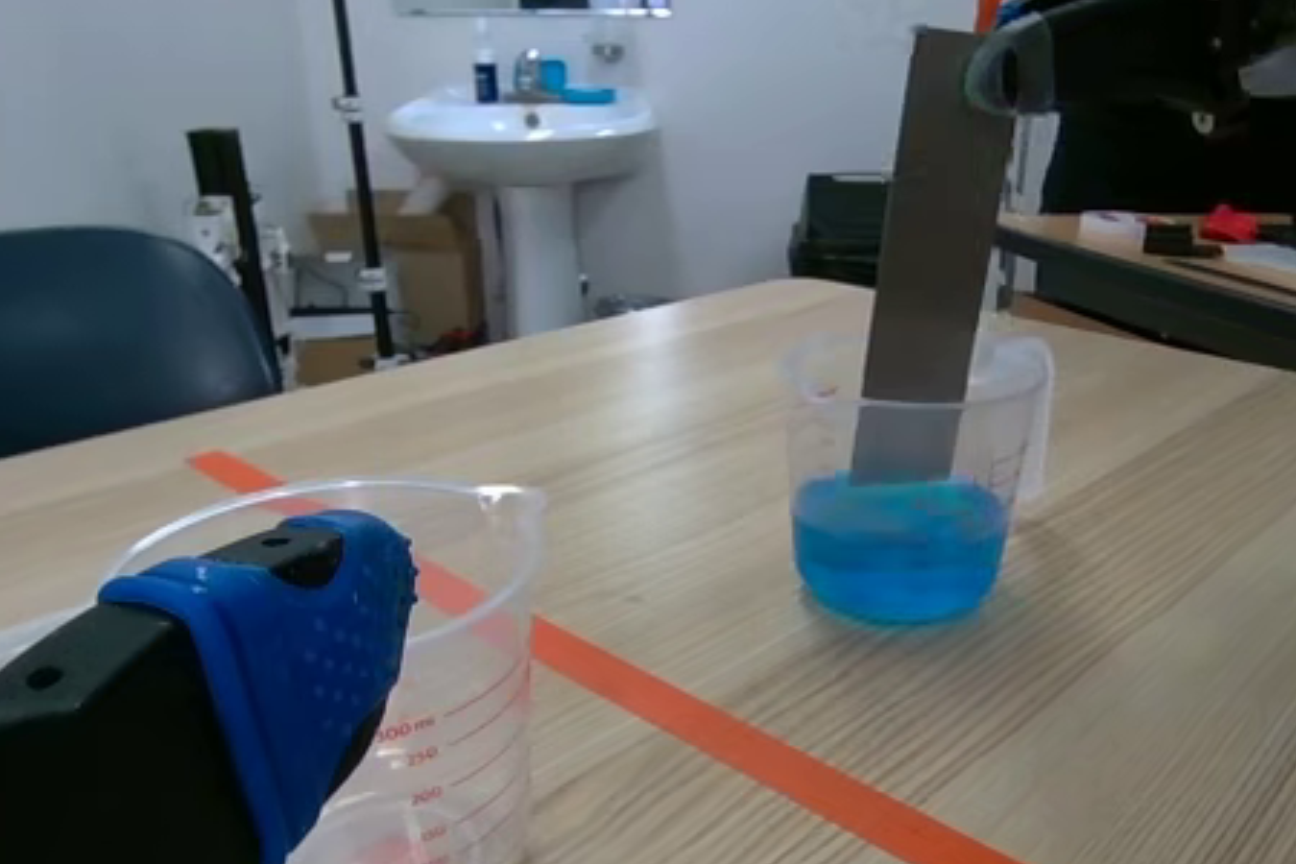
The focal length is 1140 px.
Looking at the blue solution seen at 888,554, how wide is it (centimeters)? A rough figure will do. Around 7cm across.
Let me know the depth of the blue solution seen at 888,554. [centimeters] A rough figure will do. Around 38cm.
